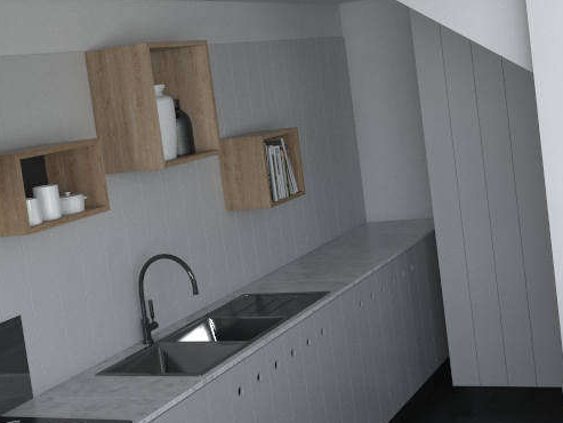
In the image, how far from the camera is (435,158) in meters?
5.31

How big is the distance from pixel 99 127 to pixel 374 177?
2765 millimetres

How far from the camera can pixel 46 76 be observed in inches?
147

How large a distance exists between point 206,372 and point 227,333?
81 cm

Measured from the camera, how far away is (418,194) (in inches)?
248

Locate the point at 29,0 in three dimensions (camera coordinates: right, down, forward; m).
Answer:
(-0.92, -0.77, 3.69)

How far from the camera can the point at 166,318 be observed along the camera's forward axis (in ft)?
14.3

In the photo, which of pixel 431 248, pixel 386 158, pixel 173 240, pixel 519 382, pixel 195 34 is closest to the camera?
pixel 173 240

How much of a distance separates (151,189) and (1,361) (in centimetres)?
111

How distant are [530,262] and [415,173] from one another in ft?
4.25

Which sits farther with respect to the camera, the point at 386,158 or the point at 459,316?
the point at 386,158

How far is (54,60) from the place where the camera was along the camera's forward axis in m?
3.78

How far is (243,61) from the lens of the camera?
201 inches

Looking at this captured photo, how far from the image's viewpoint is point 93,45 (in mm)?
4014

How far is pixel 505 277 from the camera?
5262 mm

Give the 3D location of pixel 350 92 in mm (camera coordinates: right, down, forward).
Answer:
(433, -757, 6362)

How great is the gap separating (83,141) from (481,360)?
9.11 feet

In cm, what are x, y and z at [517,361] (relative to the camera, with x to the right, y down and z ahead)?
(125, 79, 531)

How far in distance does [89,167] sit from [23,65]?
44 cm

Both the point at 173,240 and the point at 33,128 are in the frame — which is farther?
the point at 173,240

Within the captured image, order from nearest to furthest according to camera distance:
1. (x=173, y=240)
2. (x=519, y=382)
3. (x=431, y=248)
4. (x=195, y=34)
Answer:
(x=173, y=240), (x=195, y=34), (x=519, y=382), (x=431, y=248)

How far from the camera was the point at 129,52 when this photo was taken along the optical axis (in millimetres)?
3858
